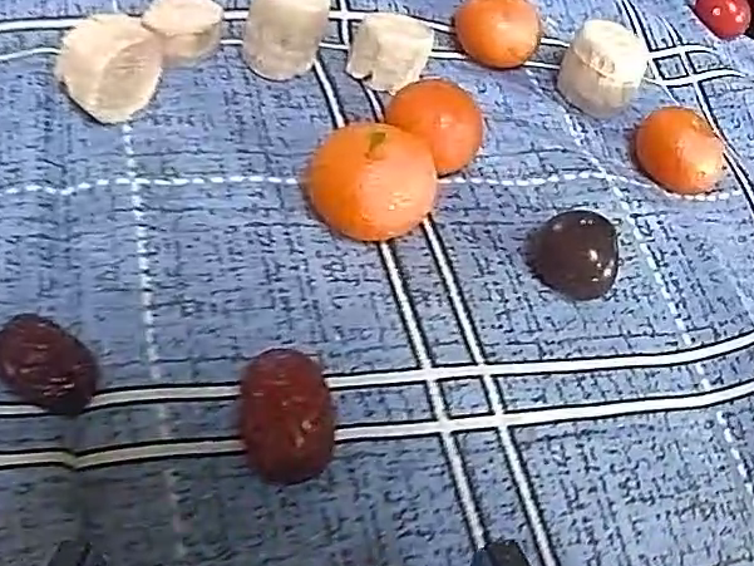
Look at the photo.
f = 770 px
how long is the wrinkled red date seen at column 282, row 394
Options: 1.8cm | 3.1cm | 5.4cm | 9.3cm
=> 3.1cm
distance from camera to the wrinkled red date seen at column 282, row 394?
Options: 8.5cm | 17.2cm | 70.8cm | 34.9cm
=> 17.2cm
Before I do anything, I need to know how wide the wrinkled red date seen at column 282, row 394 is.
Options: 4.2cm | 2.1cm
=> 2.1cm
